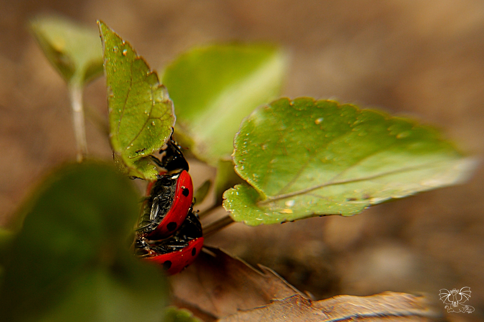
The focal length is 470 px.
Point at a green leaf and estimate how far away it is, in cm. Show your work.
Pixel: (334, 161)
Edge pixels: (235, 167), (473, 161)
Size in the image = sqrt((473 - 235)^2 + (167 - 161)^2) = 238 px
Actual size: about 1.9 cm
Depth = focal length * actual size / size in the image = 470 * 1.9 / 238 = 3.8 cm
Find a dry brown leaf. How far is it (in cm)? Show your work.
Pixel: (227, 285)
Edge pixels: (171, 282), (302, 294)
Size in the image = sqrt((302 - 171)^2 + (294 - 282)^2) = 132 px
Actual size: about 1.1 cm
Depth = focal length * actual size / size in the image = 470 * 1.1 / 132 = 3.9 cm
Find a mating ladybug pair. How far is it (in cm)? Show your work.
Pixel: (169, 215)
Edge pixels: (167, 272), (172, 139)
Size in the image = sqrt((172 - 167)^2 + (272 - 139)^2) = 133 px
Actual size: about 1.1 cm
Depth = focal length * actual size / size in the image = 470 * 1.1 / 133 = 3.9 cm
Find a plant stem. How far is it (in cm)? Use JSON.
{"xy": [78, 120], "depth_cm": 4.9}
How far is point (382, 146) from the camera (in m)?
0.038
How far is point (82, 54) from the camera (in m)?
0.051
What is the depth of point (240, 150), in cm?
3.6
